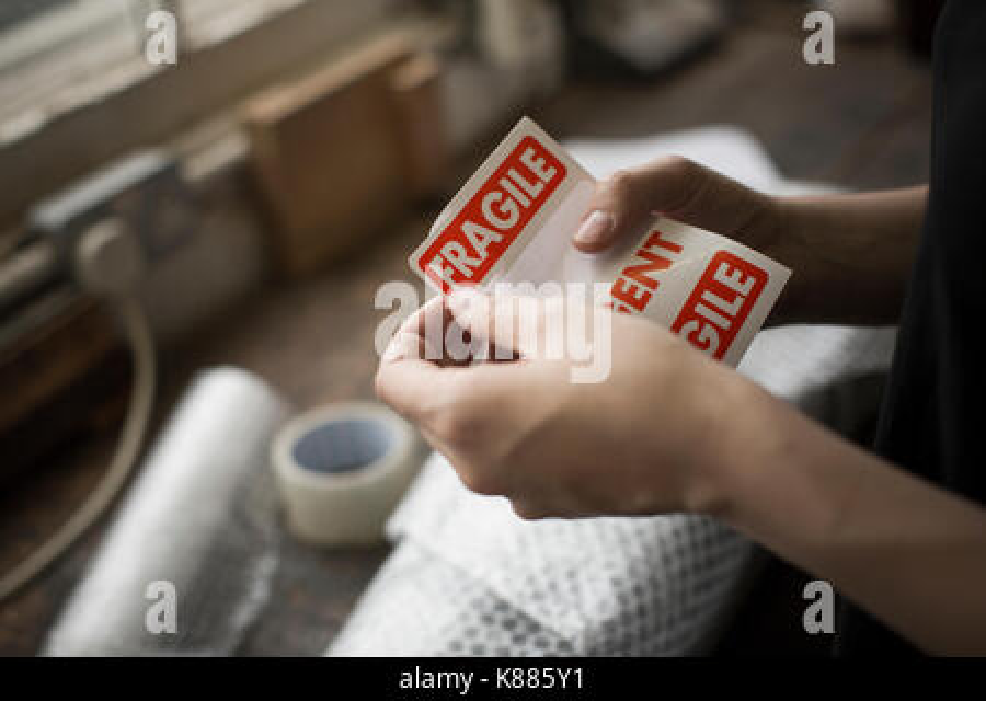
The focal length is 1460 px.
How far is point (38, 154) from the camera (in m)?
1.21
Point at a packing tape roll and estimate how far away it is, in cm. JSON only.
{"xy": [342, 472], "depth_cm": 108.6}
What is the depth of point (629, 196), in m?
0.78
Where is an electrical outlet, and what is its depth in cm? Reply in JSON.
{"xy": [123, 200], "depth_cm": 121.2}
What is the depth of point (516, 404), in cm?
66.8
